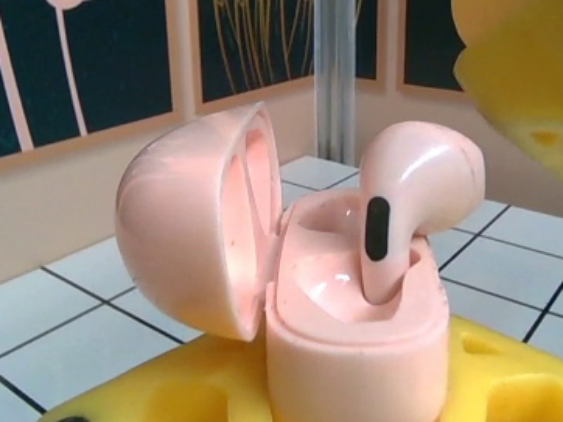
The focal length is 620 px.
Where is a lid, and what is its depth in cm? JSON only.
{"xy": [199, 195], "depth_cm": 7.4}
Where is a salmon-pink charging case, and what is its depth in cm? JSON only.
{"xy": [358, 369], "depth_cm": 6.6}
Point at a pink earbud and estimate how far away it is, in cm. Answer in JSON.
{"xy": [420, 167], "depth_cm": 8.4}
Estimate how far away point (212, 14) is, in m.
0.69
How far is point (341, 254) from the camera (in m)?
0.08
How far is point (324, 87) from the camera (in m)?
0.87
